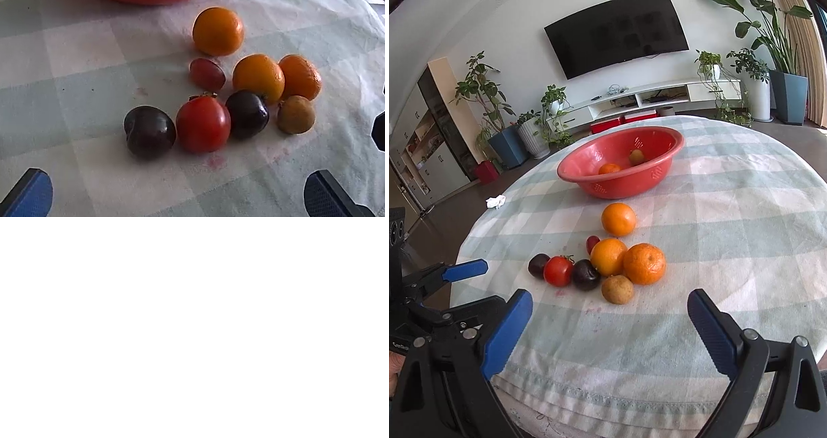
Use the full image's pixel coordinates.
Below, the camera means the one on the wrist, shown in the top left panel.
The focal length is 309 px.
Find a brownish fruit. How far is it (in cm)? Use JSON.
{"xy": [296, 115], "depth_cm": 19.6}
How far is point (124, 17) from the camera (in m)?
0.261
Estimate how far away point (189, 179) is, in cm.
17.1
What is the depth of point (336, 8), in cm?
35.7
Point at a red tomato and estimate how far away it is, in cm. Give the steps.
Location: (202, 123)
Edges: (199, 96), (207, 152)
Size in pixels = √((207 − 199)² + (152 − 96)²) = 57 px
Real size ≈ 3.3 cm
Distance from the camera = focal length × real size ÷ size in pixels = 309 × 3.3 ÷ 57 = 17.9 cm
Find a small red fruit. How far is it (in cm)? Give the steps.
Location: (206, 73)
Edges: (191, 62), (221, 88)
Size in pixels = √((221 − 191)² + (88 − 62)²) = 40 px
Real size ≈ 2.8 cm
Distance from the camera = focal length × real size ÷ size in pixels = 309 × 2.8 ÷ 40 = 21.6 cm
